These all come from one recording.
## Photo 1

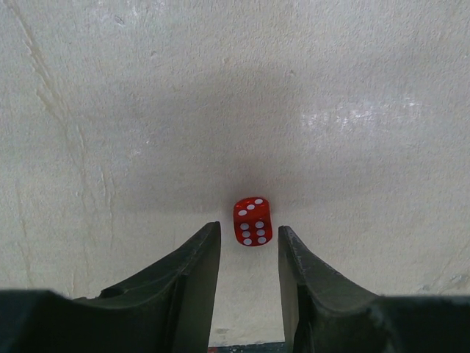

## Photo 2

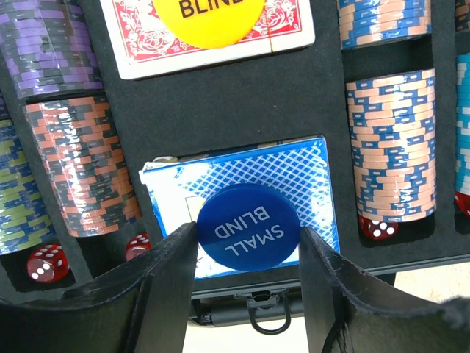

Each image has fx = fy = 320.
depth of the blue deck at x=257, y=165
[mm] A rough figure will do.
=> ~152 millimeters
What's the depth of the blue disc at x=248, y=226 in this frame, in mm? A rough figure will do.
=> ~146 millimeters
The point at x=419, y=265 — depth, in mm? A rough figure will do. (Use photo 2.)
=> ~167 millimeters
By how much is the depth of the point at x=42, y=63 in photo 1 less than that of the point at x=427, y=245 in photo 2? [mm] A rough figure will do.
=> 34 millimeters
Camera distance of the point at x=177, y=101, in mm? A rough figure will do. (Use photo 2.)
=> ~157 millimeters
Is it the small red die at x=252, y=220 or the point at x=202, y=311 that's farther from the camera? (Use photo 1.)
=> The small red die at x=252, y=220
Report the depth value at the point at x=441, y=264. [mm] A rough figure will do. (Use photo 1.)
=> ~177 millimeters
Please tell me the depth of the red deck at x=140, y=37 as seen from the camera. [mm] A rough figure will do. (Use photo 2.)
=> ~145 millimeters
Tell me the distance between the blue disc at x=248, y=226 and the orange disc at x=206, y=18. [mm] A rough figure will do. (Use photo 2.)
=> ~93 millimeters
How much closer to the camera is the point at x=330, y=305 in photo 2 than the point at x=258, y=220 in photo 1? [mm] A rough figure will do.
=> 77 millimeters
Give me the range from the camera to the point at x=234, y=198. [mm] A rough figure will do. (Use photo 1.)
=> ~159 millimeters
